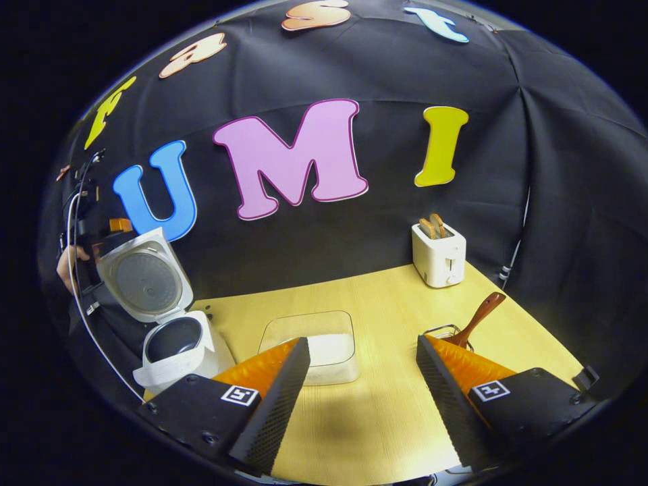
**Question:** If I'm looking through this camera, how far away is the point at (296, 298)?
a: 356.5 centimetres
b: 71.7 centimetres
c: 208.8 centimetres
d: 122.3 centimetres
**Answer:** b: 71.7 centimetres

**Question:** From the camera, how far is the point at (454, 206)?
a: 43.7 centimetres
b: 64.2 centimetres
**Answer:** b: 64.2 centimetres

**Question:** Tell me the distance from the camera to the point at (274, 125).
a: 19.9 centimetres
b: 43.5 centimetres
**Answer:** b: 43.5 centimetres

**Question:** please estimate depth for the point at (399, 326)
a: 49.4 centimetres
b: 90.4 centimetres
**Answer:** a: 49.4 centimetres

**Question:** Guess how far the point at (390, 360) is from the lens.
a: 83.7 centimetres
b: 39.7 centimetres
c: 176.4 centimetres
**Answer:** b: 39.7 centimetres

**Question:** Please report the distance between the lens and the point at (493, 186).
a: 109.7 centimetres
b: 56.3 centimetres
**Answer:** b: 56.3 centimetres

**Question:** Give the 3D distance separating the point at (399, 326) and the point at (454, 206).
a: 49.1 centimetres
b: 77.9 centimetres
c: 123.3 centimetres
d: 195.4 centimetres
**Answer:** a: 49.1 centimetres

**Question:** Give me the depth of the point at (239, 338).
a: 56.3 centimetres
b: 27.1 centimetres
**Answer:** a: 56.3 centimetres

